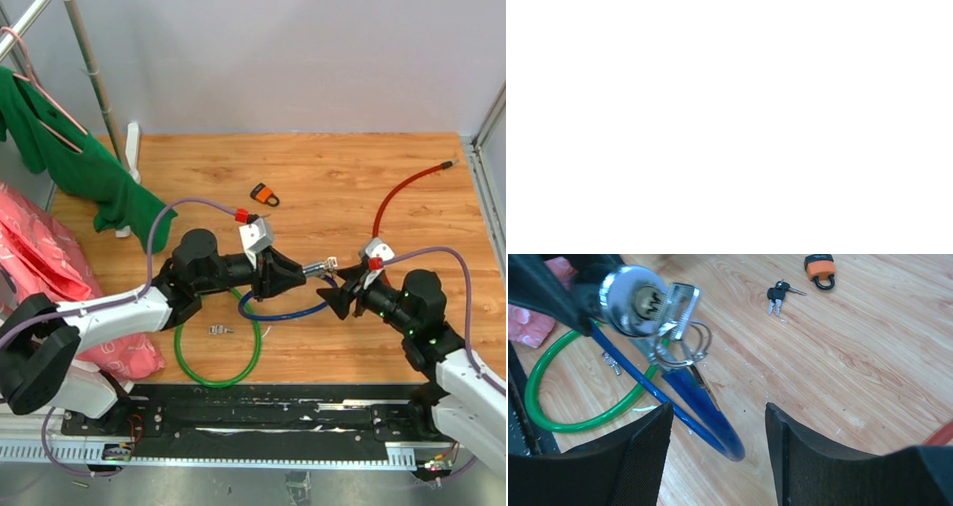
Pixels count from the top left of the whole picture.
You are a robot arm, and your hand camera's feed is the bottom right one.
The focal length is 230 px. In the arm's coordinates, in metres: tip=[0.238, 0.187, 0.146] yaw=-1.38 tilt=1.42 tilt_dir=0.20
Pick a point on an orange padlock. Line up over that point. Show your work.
Orange padlock: pixel (819, 266)
Spot straight below the gripper: (728, 455)
Gap right in the image ≈ 0.155 m
Gap up in the image ≈ 0.298 m
Image right, in the arm's axes = (cos(yaw), sin(yaw)) = (cos(-1.38), sin(-1.38)) = (0.190, -0.982)
Image up, in the arm's axes = (-sin(yaw), cos(yaw)) = (0.982, 0.190)
Move = gap right × image right + gap up × image up = 0.155 × (0.190, -0.982) + 0.298 × (0.982, 0.190) = (0.322, -0.096) m
Target = tip + move = (0.238, 0.187) + (0.322, -0.096) = (0.560, 0.091) m
Length of the move = √(0.322² + (-0.096)²) = 0.336 m
Already lined up (within 0.02 m)? 0.336 ≥ 0.02, so no
